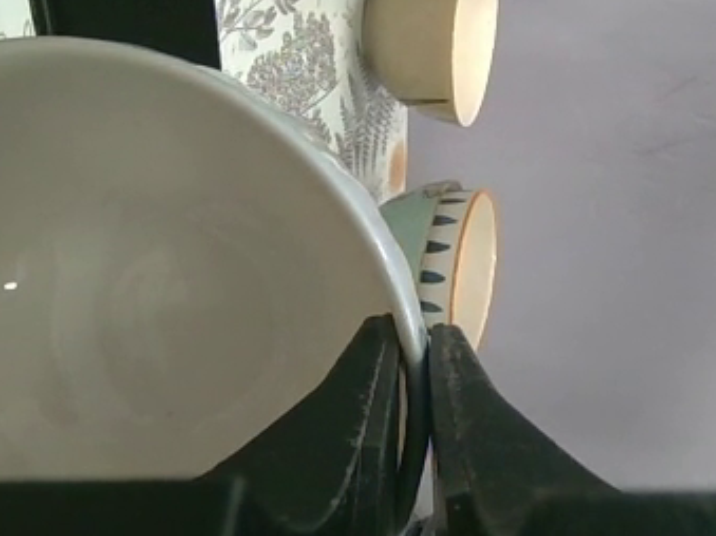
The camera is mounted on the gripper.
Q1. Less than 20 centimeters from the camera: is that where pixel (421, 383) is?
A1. yes

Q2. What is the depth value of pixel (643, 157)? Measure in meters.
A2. About 0.605 meters from the camera.

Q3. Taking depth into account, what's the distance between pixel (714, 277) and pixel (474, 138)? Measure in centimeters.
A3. I get 21.7 centimeters.

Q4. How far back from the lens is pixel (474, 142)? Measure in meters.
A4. It's roughly 0.647 meters from the lens.

